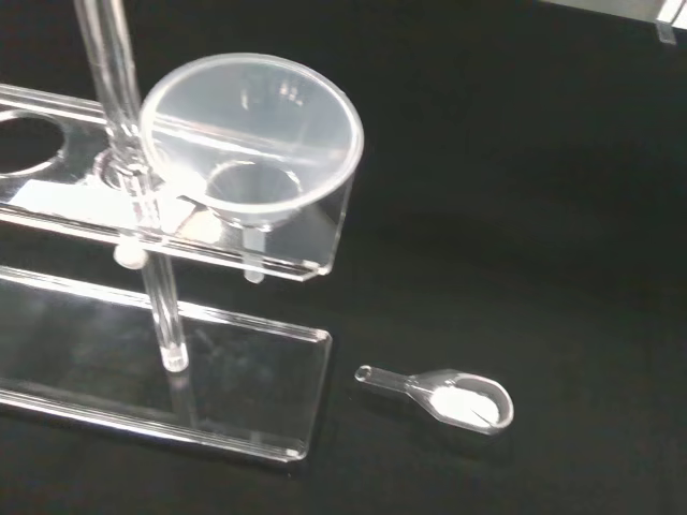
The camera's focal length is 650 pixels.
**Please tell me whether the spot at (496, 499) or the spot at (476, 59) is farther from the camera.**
I think the spot at (476, 59).

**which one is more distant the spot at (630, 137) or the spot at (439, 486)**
That's the spot at (630, 137).

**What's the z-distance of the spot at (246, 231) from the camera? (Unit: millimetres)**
It's about 289 mm away.

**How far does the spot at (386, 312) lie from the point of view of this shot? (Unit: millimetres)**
The depth is 495 mm.

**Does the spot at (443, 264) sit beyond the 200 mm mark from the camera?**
yes

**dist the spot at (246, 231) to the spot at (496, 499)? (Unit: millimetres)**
Close to 249 mm.

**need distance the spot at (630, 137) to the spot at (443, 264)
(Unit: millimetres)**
Just about 273 mm.

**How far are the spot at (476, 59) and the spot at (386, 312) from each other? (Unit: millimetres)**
Around 358 mm.

